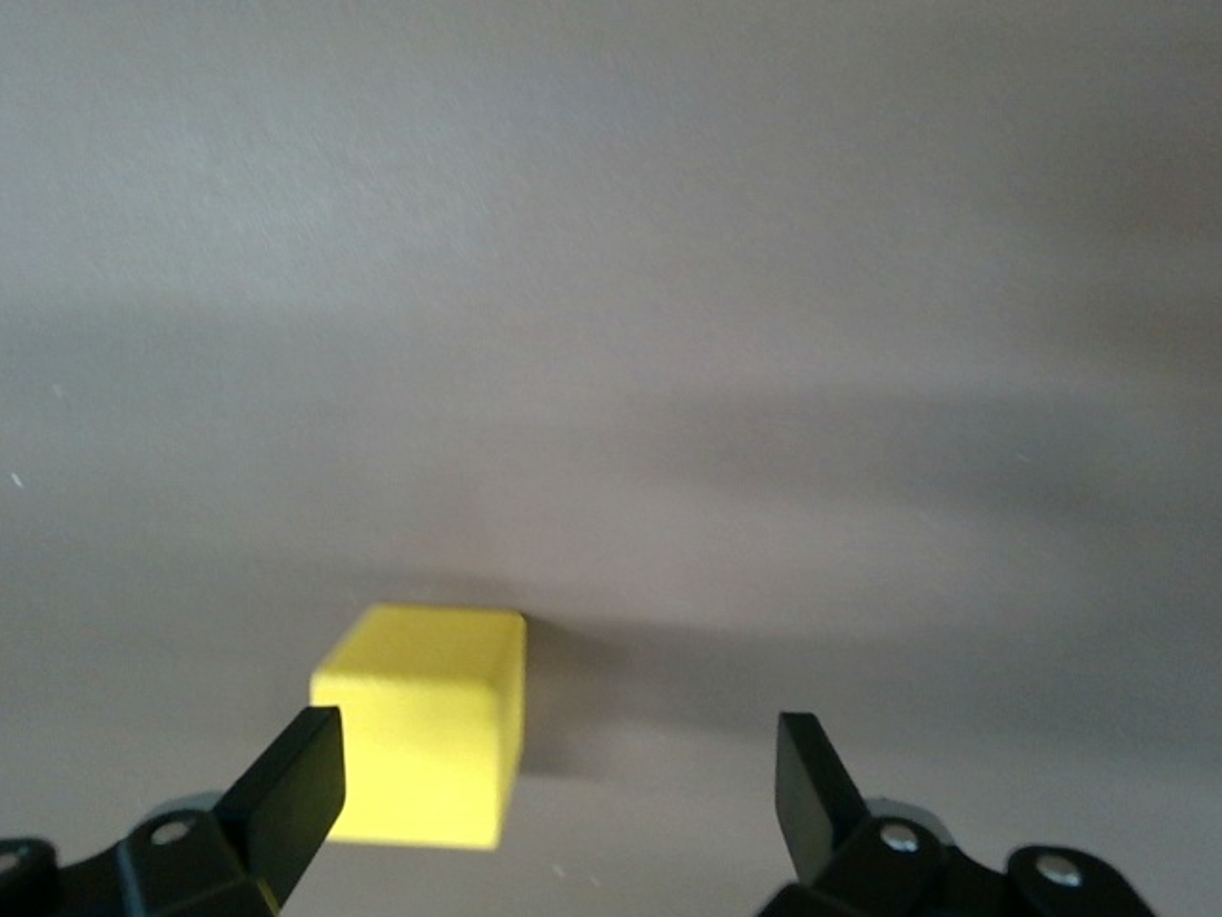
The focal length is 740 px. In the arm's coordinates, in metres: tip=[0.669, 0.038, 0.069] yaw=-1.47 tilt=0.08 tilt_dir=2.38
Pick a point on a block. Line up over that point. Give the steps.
Block: pixel (426, 679)
Spot straight below the gripper: (593, 609)
Error right in the image ≈ -0.039 m
Error up in the image ≈ -0.002 m
Image right, in the arm's axes = (cos(yaw), sin(yaw)) = (cos(-1.47), sin(-1.47)) = (0.101, -0.995)
Image up, in the arm's axes = (-sin(yaw), cos(yaw)) = (0.995, 0.101)
Move = error right × image right + error up × image up = -0.039 × (0.101, -0.995) + (-0.002) × (0.995, 0.101) = (-0.006, 0.039) m
Target = tip + move = (0.669, 0.038) + (-0.006, 0.039) = (0.663, 0.077) m
Distance to move = √((-0.006)² + 0.039²) = 0.039 m
Lined up before the move (within 0.02 m)? 0.039 ≥ 0.02, so no
